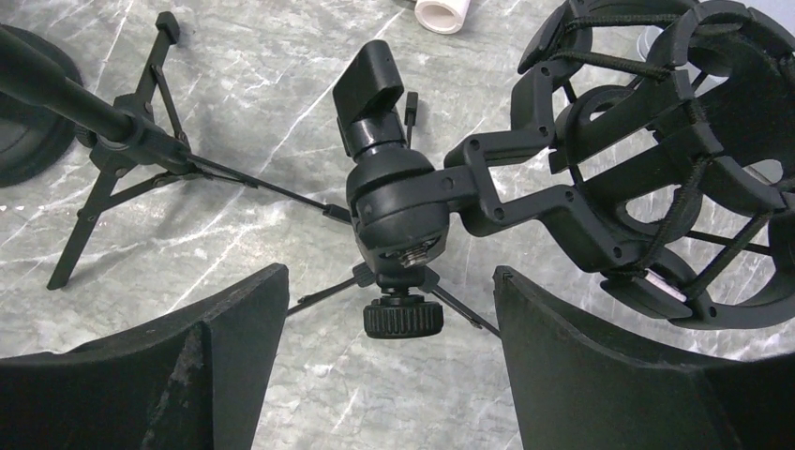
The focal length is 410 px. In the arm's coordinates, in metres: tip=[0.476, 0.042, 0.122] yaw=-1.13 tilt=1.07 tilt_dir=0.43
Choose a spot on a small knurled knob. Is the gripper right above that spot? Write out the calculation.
Small knurled knob: at (412, 319)
Where the gripper would land: (389, 274)
Gap right in the image ≈ 0.007 m
Gap up in the image ≈ -0.015 m
Image right, in the arm's axes = (cos(yaw), sin(yaw)) = (cos(-1.13), sin(-1.13)) = (0.427, -0.904)
Image up, in the arm's axes = (-sin(yaw), cos(yaw)) = (0.904, 0.427)
Move = gap right * image right + gap up * image up = 0.007 * (0.427, -0.904) + (-0.015) * (0.904, 0.427) = (-0.011, -0.013) m
Goal = tip + move = (0.476, 0.042) + (-0.011, -0.013) = (0.465, 0.029) m
Length of the move = sqrt((-0.011)^2 + (-0.013)^2) = 0.017 m
Lined up (within 0.02 m)? 0.017 < 0.02, so yes
